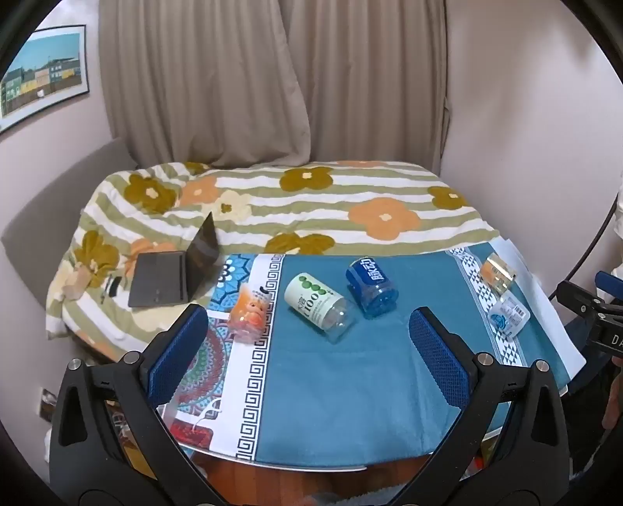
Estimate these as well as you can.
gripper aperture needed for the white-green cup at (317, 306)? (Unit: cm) approx. 6.3 cm
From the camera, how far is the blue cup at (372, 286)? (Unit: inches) approx. 14.7 in
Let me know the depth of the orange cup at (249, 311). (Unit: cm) approx. 34.7 cm
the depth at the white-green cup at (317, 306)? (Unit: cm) approx. 35.4 cm
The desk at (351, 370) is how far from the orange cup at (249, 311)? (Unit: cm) approx. 17.8 cm
